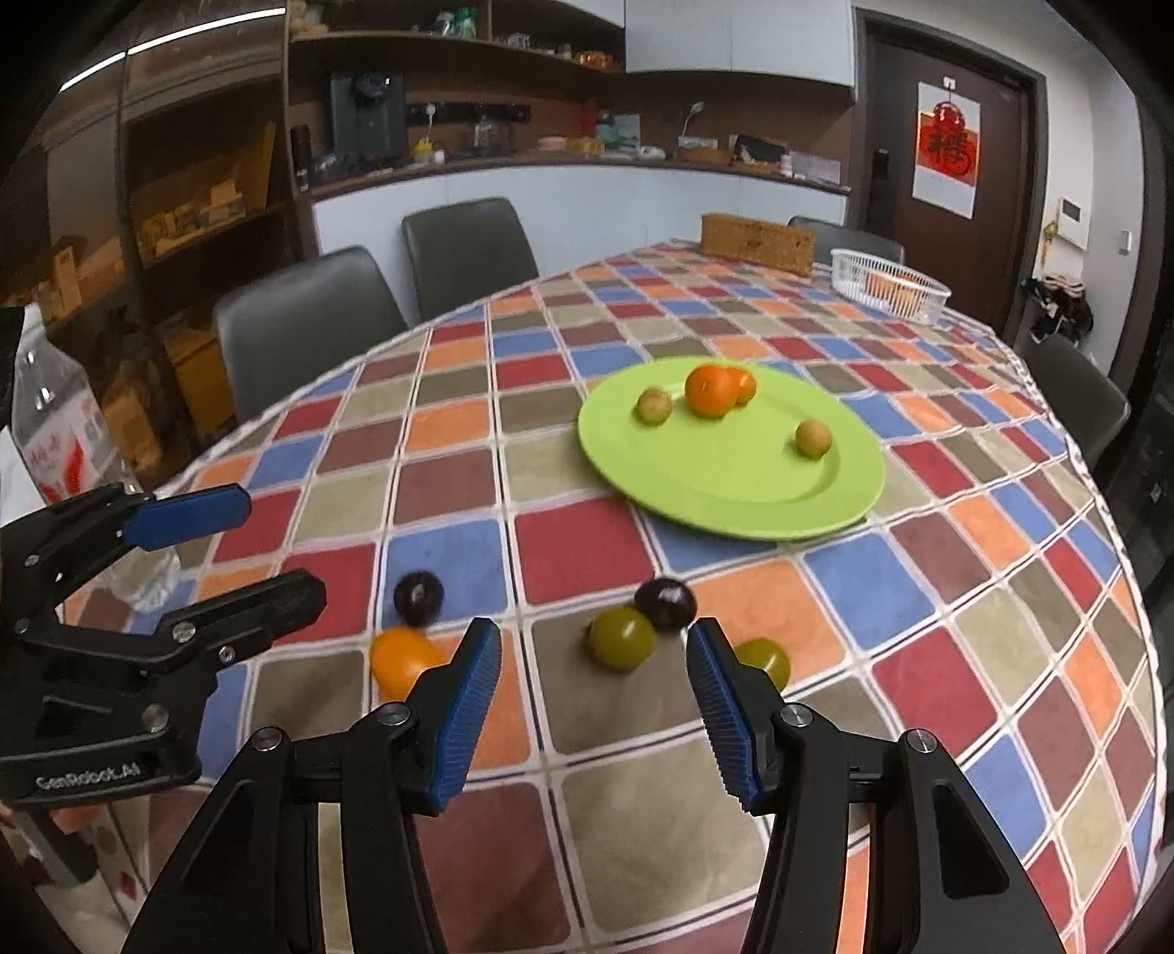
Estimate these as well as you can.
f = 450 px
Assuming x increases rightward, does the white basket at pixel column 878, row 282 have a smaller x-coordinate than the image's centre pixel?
no
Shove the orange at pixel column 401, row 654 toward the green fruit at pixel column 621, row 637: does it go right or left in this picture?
right
